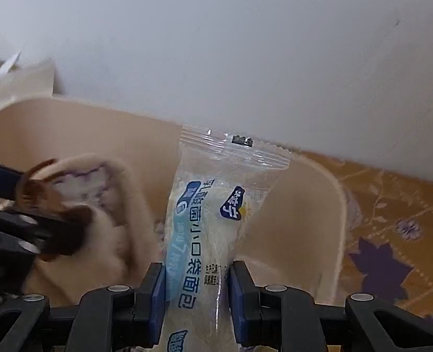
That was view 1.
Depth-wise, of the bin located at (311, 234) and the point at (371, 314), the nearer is the point at (371, 314).
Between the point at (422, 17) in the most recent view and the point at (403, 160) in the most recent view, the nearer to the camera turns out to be the point at (422, 17) in the most recent view.
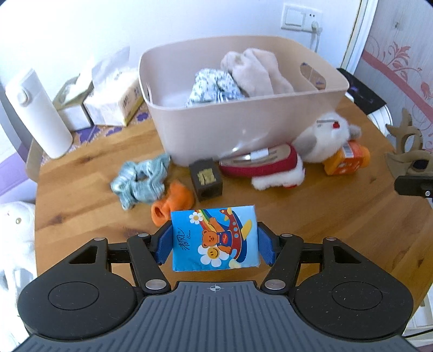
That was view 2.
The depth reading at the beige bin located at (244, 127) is 0.22 m.
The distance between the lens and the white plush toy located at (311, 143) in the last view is 0.25 m.
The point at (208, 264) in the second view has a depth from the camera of 0.12 m.
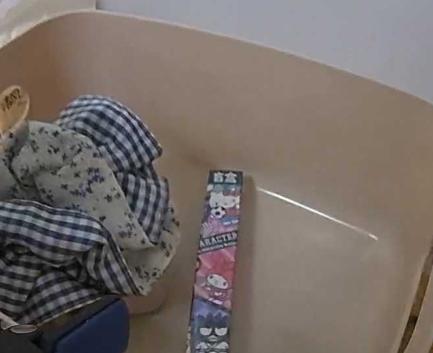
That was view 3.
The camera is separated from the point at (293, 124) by 0.30 m.
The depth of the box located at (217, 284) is 0.28 m.
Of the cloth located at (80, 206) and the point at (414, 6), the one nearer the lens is the cloth located at (80, 206).
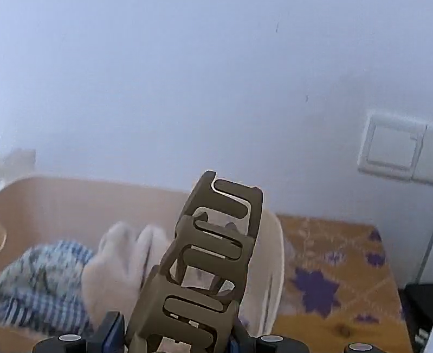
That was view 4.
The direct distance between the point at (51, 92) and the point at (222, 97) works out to 0.24 m.
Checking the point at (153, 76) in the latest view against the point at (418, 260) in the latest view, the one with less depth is the point at (153, 76) in the latest view.
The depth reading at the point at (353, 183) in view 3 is 0.30 m.
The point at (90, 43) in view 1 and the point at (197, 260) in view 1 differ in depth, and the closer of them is the point at (197, 260) in view 1.
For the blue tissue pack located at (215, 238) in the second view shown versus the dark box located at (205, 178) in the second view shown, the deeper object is the dark box.
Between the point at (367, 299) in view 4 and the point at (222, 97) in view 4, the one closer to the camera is the point at (367, 299) in view 4.
